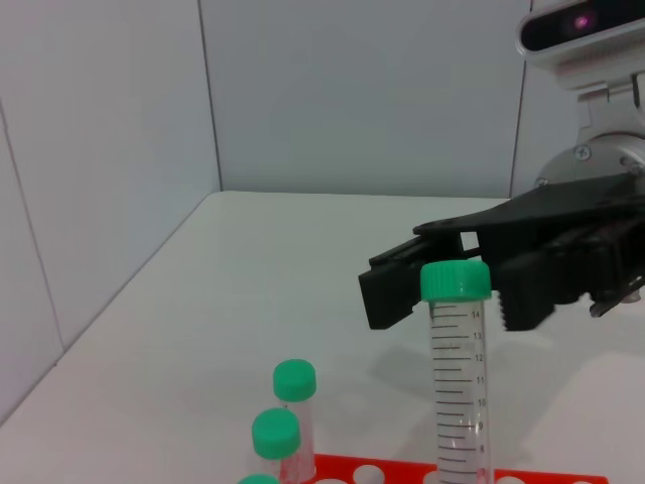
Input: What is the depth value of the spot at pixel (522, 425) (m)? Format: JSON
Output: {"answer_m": 0.421}
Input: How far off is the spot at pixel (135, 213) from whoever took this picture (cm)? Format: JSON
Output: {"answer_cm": 60.0}
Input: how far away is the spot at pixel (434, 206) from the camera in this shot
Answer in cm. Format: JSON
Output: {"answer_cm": 74.5}
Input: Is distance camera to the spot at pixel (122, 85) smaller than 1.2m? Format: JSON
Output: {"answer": true}
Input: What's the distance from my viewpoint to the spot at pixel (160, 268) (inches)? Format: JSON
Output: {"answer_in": 24.5}
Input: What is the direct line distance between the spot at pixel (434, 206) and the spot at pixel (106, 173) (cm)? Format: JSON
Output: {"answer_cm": 38.6}
